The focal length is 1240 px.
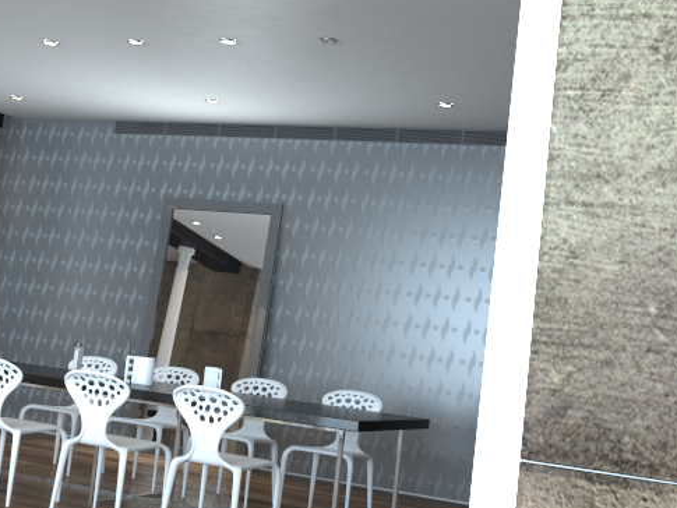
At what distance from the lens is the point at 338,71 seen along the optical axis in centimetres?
856

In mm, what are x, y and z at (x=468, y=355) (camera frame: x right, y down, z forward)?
(1032, 806, 10032)

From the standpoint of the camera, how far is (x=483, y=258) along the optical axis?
10.1 meters

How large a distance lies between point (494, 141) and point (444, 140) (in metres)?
0.41

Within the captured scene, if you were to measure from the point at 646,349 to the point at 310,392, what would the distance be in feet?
29.7

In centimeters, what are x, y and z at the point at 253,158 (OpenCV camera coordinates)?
(-76, -85, 1098)

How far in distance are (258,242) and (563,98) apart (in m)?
9.24

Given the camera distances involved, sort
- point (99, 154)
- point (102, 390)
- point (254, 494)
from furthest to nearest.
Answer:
point (99, 154)
point (254, 494)
point (102, 390)

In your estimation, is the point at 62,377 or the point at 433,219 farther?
the point at 433,219

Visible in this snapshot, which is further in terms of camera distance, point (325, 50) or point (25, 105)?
point (25, 105)

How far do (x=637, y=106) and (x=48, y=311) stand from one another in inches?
416

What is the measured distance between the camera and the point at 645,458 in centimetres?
155

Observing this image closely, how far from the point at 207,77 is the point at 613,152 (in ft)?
25.5

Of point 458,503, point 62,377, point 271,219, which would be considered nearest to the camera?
point 62,377

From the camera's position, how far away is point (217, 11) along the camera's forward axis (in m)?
7.26

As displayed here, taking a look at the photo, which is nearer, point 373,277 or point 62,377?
point 62,377

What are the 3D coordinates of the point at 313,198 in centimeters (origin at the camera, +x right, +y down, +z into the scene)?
(-22, -48, 1071)

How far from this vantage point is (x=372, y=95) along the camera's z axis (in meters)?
9.25

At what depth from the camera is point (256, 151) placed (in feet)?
36.0

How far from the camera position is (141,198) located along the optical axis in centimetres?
1139

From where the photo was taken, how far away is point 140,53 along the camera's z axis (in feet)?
28.2

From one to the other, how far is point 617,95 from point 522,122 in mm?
896

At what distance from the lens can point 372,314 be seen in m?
10.4
